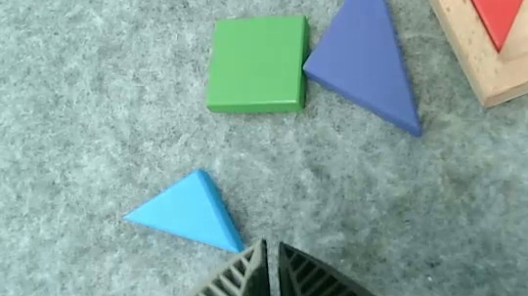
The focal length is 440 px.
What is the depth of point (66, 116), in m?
0.193
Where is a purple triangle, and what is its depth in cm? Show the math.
Location: (367, 51)
Opposite edges: (302, 75), (399, 47)
Size in the image = sqrt((399 - 302)^2 + (75 - 47)^2) = 101 px
Real size ≈ 3.7 cm
Depth = focal length * real size / size in the image = 440 * 3.7 / 101 = 16.1 cm
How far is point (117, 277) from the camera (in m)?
0.174
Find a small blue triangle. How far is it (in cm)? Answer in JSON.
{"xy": [187, 211], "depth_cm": 16.6}
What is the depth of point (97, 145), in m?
0.187
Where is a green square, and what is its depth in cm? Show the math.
Location: (256, 63)
Opposite edges: (257, 17), (257, 111)
Size in the image = 111 - 17 = 94 px
Real size ≈ 3.9 cm
Depth = focal length * real size / size in the image = 440 * 3.9 / 94 = 18.3 cm
